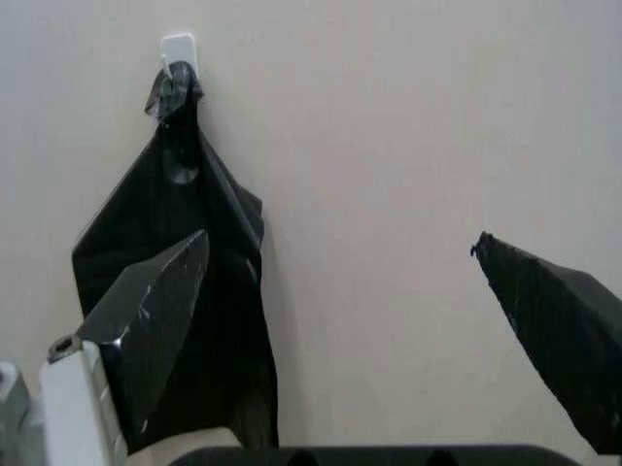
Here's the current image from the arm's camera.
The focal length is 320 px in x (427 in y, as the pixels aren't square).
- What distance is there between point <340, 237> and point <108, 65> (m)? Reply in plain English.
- They're about 0.371 m apart.
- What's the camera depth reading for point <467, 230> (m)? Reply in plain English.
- Close to 0.371 m.
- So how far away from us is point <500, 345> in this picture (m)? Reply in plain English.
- That's 0.378 m.
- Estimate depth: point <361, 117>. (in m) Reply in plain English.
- I'd say 0.381 m.
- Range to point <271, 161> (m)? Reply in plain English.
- It's roughly 0.410 m from the lens.
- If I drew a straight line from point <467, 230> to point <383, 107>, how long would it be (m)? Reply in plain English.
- That's roughly 0.148 m.
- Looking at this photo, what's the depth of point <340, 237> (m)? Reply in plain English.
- 0.403 m.
